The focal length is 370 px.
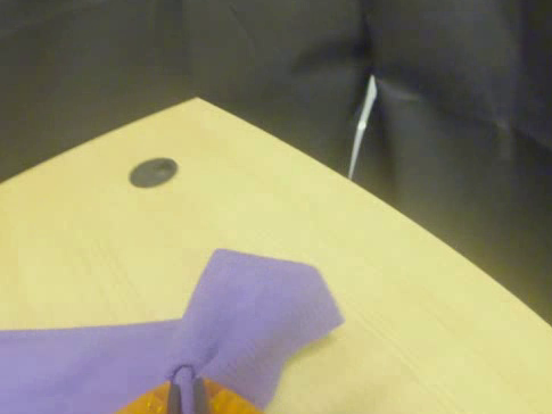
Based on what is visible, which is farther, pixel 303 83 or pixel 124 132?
pixel 303 83

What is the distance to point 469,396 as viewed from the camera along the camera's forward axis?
6.95 inches

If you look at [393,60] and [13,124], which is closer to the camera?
[13,124]

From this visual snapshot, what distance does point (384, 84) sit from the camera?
20.40 inches

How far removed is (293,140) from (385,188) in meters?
0.183

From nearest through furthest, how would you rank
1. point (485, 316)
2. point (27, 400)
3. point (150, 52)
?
1. point (27, 400)
2. point (485, 316)
3. point (150, 52)

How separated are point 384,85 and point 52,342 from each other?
55.5 cm

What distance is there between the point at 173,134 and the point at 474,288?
386 mm

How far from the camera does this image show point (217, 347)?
158 mm

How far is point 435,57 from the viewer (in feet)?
1.400

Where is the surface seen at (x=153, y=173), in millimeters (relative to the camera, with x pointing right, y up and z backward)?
(-131, 42, -374)

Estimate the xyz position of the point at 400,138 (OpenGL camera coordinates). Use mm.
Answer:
(199, 121, -540)

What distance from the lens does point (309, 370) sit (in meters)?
0.199

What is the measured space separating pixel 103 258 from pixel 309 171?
0.217 metres

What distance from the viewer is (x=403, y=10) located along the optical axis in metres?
0.415

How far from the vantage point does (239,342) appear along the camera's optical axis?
0.529ft

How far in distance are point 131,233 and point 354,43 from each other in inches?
18.42

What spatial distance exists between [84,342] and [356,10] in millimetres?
592

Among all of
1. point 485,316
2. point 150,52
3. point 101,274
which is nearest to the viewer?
point 485,316

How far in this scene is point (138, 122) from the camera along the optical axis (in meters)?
0.481

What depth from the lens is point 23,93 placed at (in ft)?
1.123

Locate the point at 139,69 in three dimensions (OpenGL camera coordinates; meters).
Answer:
(-0.174, 0.217, -0.438)
